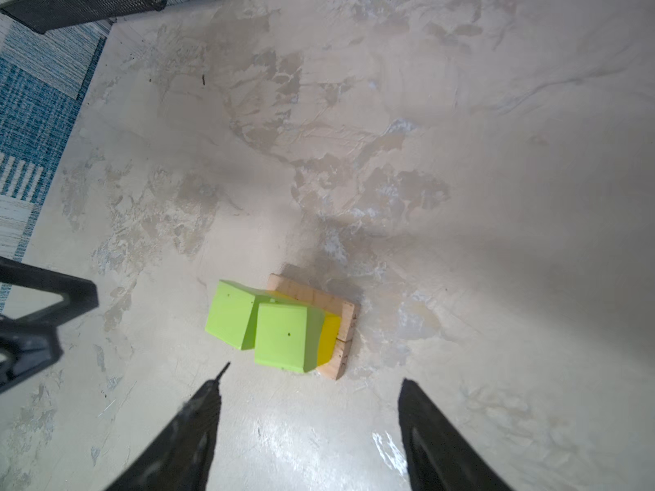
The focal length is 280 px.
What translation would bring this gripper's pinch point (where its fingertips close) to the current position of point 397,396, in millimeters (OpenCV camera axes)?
(52, 42, 90)

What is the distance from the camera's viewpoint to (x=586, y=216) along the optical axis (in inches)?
6.48

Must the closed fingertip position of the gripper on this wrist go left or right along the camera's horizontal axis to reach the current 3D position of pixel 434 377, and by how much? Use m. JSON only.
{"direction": "right", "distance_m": 0.073}

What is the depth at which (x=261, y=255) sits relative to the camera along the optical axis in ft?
0.812

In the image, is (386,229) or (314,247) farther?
(314,247)

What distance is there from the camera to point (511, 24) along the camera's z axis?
19.9cm

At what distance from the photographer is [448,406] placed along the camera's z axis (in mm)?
173

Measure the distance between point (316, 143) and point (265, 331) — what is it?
0.541ft

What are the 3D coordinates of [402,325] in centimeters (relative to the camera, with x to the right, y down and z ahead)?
(4.9, 5.0, 19.1)

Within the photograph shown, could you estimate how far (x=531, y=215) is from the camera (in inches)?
6.87

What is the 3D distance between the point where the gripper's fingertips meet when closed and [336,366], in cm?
9.9

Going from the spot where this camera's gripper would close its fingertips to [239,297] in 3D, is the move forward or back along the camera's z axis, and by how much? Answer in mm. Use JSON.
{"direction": "forward", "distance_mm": 60}

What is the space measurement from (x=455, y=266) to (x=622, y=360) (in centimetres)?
8.5

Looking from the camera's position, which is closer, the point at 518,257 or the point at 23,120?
the point at 518,257

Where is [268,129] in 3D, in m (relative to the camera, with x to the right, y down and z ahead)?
(-0.060, -0.109, 0.273)

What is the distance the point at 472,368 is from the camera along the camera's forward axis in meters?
0.172

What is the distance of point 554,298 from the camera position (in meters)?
0.163

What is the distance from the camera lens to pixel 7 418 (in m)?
0.377

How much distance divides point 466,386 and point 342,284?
97 mm

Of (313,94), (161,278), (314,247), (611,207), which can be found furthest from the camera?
(161,278)

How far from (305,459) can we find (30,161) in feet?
2.246

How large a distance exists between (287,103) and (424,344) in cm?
23.3

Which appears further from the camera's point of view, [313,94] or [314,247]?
[313,94]

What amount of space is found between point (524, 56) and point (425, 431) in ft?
0.744

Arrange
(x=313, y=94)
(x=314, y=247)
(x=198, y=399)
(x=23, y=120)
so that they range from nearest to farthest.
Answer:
(x=198, y=399), (x=314, y=247), (x=313, y=94), (x=23, y=120)

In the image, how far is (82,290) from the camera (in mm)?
148

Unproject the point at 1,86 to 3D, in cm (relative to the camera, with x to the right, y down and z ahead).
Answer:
(-56.0, -25.6, 43.3)
